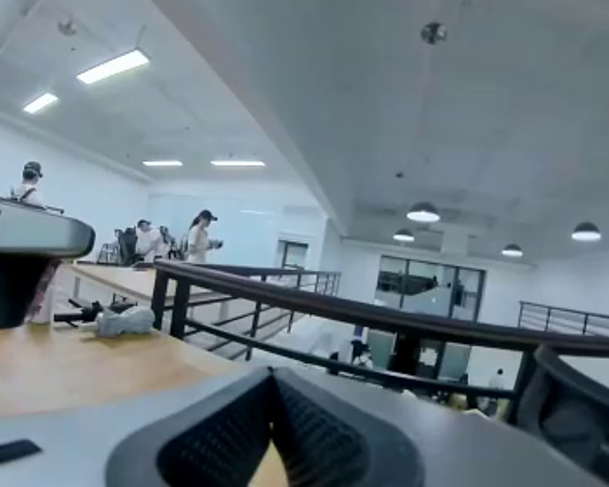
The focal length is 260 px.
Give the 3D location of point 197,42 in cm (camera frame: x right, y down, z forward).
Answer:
(-55.5, -108.6, 111.1)

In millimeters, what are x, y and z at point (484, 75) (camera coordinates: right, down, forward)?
(2184, -1946, 2470)

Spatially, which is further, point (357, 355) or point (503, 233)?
point (357, 355)

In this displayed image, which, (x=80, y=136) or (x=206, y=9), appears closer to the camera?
(x=206, y=9)

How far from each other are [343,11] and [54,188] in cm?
635.2

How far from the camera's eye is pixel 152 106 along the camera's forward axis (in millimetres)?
3948

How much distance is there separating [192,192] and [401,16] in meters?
5.732

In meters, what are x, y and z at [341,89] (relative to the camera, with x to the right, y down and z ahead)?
(0.555, -2.133, 3.307)

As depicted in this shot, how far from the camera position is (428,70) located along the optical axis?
2.660 m

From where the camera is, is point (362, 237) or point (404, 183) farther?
point (362, 237)

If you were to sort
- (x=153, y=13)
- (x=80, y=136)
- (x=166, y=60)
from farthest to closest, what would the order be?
(x=80, y=136) → (x=166, y=60) → (x=153, y=13)

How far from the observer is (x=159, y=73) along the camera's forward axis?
10.010ft

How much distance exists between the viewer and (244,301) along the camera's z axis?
2.201m

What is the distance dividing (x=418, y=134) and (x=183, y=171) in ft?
17.934

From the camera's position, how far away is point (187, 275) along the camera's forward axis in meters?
1.059

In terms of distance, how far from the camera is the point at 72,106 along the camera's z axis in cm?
367.3

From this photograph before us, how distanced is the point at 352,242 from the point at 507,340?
612.5 cm

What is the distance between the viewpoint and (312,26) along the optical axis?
2309 millimetres

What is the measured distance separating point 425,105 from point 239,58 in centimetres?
301.9

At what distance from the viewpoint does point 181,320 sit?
3.517ft

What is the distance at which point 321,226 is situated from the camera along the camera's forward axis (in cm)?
575.9

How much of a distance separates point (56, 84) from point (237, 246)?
489.6cm

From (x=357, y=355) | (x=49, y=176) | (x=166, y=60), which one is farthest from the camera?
(x=357, y=355)
